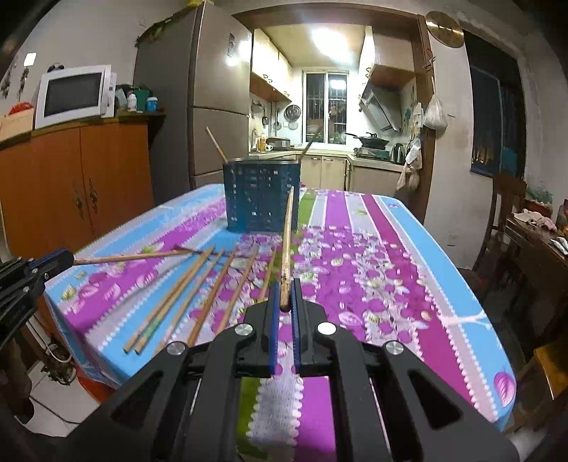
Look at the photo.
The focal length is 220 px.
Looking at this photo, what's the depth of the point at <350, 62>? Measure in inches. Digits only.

98.5

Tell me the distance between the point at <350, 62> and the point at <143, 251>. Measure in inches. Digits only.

145.9

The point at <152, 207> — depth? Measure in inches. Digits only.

40.3

